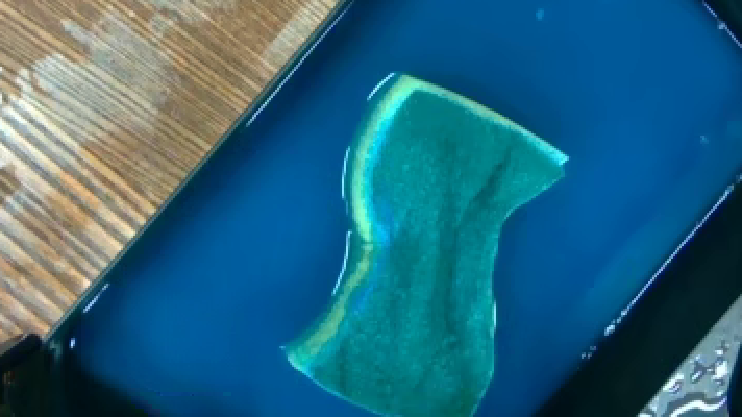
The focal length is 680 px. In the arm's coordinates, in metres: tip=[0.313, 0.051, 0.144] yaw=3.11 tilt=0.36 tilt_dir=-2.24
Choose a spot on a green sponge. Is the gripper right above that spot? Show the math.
Green sponge: at (447, 167)
Spot straight below the gripper: (297, 155)
Gap right in the image ≈ 0.048 m
Gap up in the image ≈ 0.000 m
Image right, in the arm's axes = (cos(yaw), sin(yaw)) = (cos(3.11), sin(3.11)) = (-1.000, 0.032)
Image up, in the arm's axes = (-sin(yaw), cos(yaw)) = (-0.032, -1.000)
Move = gap right * image right + gap up * image up = 0.048 * (-1.000, 0.032) + 0.000 * (-0.032, -1.000) = (-0.048, 0.002) m
Target = tip + move = (0.313, 0.051) + (-0.048, 0.002) = (0.265, 0.053) m
Length of the move = sqrt((-0.048)^2 + 0.002^2) = 0.048 m
Lined up (within 0.02 m)? 0.048 >= 0.02, so no
